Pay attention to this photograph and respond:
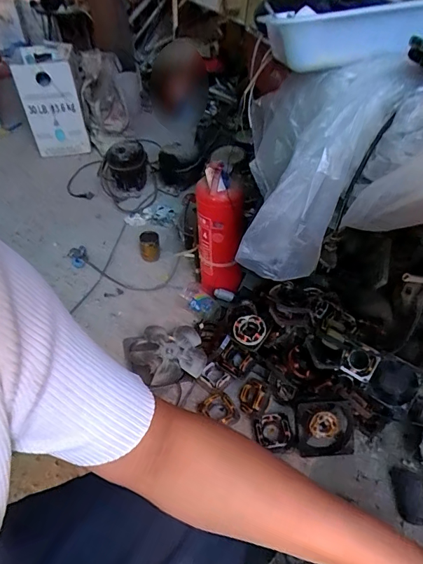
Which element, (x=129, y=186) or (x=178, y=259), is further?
(x=129, y=186)

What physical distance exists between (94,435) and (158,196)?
4.666 ft

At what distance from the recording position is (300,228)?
0.577 metres

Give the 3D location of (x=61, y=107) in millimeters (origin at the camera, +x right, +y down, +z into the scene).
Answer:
(-635, -739, 1655)

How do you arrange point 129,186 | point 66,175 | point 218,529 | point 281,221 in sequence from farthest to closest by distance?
point 66,175
point 129,186
point 281,221
point 218,529

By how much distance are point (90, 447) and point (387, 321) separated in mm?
938

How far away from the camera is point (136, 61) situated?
7.119ft

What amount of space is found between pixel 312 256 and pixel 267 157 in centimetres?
24.2

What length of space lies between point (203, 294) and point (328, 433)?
1.680 ft

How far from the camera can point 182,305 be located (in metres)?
1.185

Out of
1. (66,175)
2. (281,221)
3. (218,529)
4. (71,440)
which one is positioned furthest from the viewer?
(66,175)

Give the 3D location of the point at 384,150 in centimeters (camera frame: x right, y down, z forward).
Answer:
(22.2, -16.9, 50.4)

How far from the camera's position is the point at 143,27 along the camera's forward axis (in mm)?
2353

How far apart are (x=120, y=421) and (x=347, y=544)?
19.0cm

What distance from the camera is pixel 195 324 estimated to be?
113.0 cm

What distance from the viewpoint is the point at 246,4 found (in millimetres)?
1306

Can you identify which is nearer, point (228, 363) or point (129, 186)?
point (228, 363)

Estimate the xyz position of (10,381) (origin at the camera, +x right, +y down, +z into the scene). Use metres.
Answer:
(-0.113, 0.055, 0.219)

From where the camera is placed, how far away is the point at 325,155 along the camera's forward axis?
1.788ft

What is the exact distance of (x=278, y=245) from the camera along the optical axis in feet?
2.052

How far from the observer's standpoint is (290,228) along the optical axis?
603mm

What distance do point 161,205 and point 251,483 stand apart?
1.318 m

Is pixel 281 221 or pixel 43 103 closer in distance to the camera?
pixel 281 221
